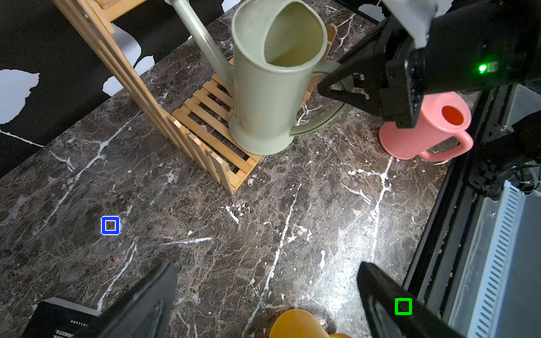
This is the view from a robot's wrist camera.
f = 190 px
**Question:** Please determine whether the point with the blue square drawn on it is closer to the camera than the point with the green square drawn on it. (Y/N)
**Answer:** N

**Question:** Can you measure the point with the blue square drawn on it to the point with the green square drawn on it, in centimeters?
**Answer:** about 44 centimeters

